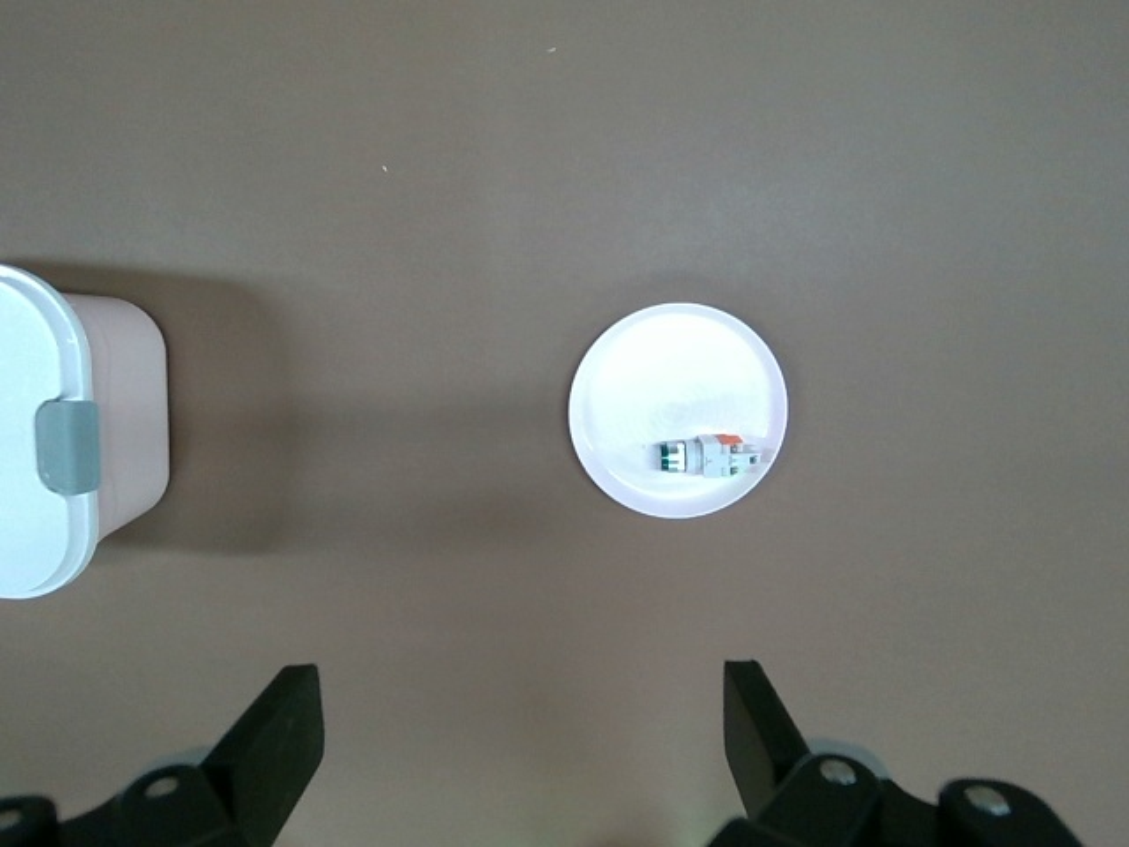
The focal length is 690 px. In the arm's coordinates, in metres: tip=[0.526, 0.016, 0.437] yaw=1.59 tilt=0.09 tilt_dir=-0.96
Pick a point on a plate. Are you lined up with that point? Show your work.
Plate: at (680, 371)
Spot straight below the gripper: (587, 412)
Offset right in the image ≈ 0.079 m
Offset up in the image ≈ 0.034 m
Image right, in the arm's axes = (cos(yaw), sin(yaw)) = (cos(1.59), sin(1.59)) = (-0.019, 1.000)
Image up, in the arm's axes = (-sin(yaw), cos(yaw)) = (-1.000, -0.019)
Move = offset right × image right + offset up × image up = 0.079 × (-0.019, 1.000) + 0.034 × (-1.000, -0.019) = (-0.036, 0.078) m
New position = tip + move = (0.526, 0.016) + (-0.036, 0.078) = (0.490, 0.094) m
Distance to move = √((-0.036)² + 0.078²) = 0.086 m
Lined up (within 0.02 m)? 0.086 ≥ 0.02, so no
